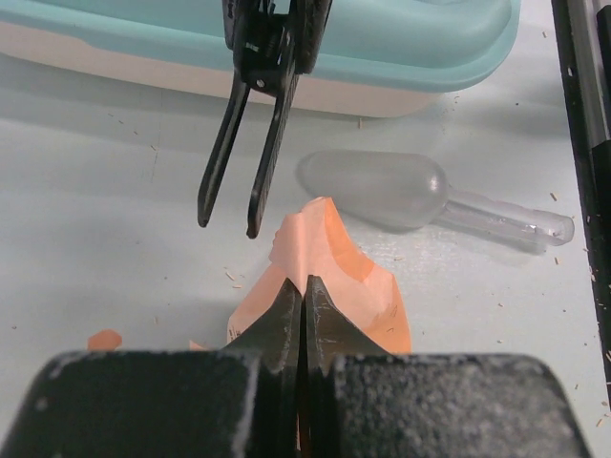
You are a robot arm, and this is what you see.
Prompt: How far off is pixel 164,333 from whoever took this picture?
[A] 3.2 inches [B] 1.7 inches [C] 5.8 inches [D] 10.7 inches
Response: [D]

Prompt: Could you work out the distance between pixel 164,333 and pixel 267,230?
[A] 2.1 inches [B] 1.0 inches [C] 4.3 inches [D] 9.0 inches
Response: [C]

Prompt: How much extra depth does pixel 267,230 have over pixel 221,23?
[A] 10.1 inches [B] 2.9 inches [C] 5.4 inches [D] 1.5 inches
Response: [B]

Prompt: Distance of pixel 205,243 from the lens?
[A] 11.6 inches [B] 8.1 inches [C] 5.6 inches [D] 3.9 inches
Response: [A]

Prompt: need distance pixel 221,23 to pixel 515,119
[A] 11.7 inches [B] 8.2 inches
Response: [A]

Prompt: Pixel 515,119 and pixel 316,28: which is further from the camera?
[A] pixel 316,28 [B] pixel 515,119
Response: [B]

